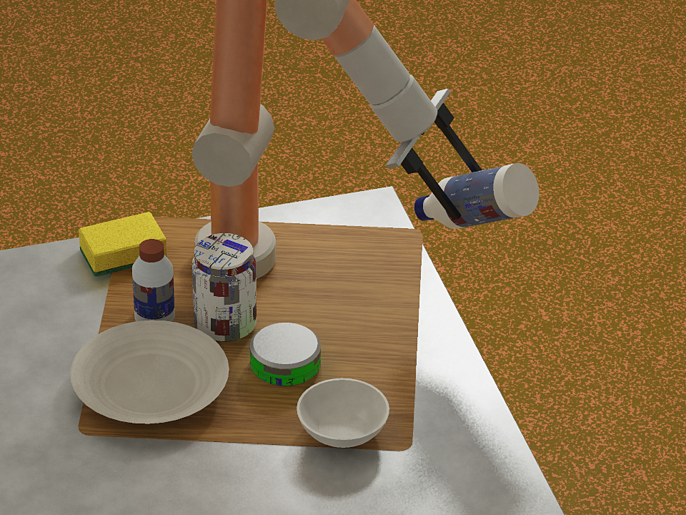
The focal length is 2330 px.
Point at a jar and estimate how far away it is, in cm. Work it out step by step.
Location: (224, 287)
Edges: (223, 233), (225, 341)
Size in the image = sqrt((225 - 223)**2 + (341 - 233)**2) = 108 px
Actual size ~ 13.2 cm
Distance from the camera = focal length * actual size / size in the image = 2330 * 13.2 / 108 = 284.8 cm
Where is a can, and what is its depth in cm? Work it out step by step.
Location: (285, 354)
Edges: (250, 354), (320, 354)
Size in the image = 320 - 250 = 70 px
Actual size ~ 8.3 cm
Distance from the camera = focal length * actual size / size in the image = 2330 * 8.3 / 70 = 276.3 cm
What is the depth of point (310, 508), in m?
2.610
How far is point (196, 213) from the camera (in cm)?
404.0
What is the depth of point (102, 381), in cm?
276.7
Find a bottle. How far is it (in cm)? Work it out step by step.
Location: (484, 197)
Edges: (471, 173), (481, 224)
Size in the image = sqrt((481 - 471)**2 + (224 - 173)**2) = 52 px
Actual size ~ 6.2 cm
Distance from the camera = focal length * actual size / size in the image = 2330 * 6.2 / 52 = 277.8 cm
